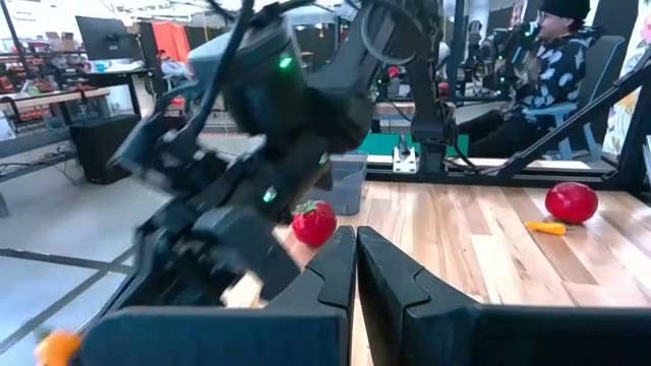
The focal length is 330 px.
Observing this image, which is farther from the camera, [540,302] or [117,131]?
[117,131]

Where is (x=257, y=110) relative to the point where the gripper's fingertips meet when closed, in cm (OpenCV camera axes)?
(-5.6, -6.8, 10.6)

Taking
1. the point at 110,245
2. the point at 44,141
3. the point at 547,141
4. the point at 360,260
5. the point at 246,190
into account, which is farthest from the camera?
the point at 44,141

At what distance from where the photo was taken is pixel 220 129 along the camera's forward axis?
5119 millimetres

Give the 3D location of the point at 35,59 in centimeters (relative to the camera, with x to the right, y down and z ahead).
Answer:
(-289.5, -125.0, 322.9)

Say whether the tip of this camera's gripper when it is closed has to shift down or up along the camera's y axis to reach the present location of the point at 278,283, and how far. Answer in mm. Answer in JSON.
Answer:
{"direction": "down", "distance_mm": 30}

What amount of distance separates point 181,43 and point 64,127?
6.707 feet

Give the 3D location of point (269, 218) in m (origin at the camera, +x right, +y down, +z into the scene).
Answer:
(-0.040, 0.022, 0.227)

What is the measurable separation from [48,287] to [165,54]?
3554 mm

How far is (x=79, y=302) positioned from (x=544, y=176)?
83.02 inches

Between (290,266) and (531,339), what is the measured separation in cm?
14.2

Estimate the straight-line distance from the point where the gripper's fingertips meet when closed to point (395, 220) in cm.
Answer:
46.9

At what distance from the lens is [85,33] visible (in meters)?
3.36

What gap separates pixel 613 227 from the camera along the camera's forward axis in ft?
1.68

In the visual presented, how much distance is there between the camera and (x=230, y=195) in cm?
21.6

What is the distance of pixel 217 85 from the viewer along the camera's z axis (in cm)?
20.2

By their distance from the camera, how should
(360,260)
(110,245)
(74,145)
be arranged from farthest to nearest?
(74,145) → (110,245) → (360,260)

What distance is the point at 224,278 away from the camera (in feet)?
0.64

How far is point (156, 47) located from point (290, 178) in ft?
16.33

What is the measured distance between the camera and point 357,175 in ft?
1.87

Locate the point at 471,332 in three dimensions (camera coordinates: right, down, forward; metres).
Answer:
(0.017, 0.017, 0.038)

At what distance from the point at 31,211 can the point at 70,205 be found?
284mm

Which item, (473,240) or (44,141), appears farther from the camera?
(44,141)

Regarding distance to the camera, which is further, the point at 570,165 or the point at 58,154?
the point at 58,154

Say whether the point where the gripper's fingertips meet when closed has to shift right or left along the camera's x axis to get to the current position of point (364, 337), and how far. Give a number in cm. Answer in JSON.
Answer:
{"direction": "right", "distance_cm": 2.8}

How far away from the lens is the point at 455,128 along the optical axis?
66.5cm

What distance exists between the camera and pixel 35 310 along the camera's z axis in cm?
165.2
